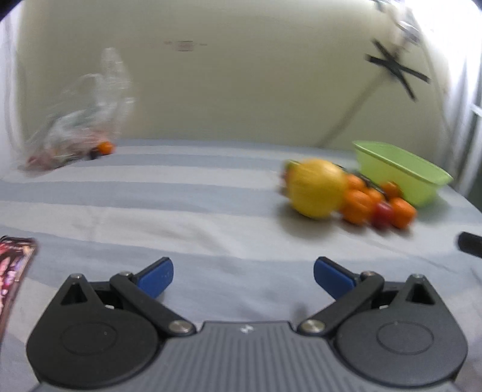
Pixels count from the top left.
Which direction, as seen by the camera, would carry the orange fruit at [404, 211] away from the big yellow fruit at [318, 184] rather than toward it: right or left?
right
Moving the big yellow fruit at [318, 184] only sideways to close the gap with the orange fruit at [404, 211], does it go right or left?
right
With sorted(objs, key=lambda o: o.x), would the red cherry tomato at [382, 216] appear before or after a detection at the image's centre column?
after
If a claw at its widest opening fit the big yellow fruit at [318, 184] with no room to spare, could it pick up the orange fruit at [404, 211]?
yes
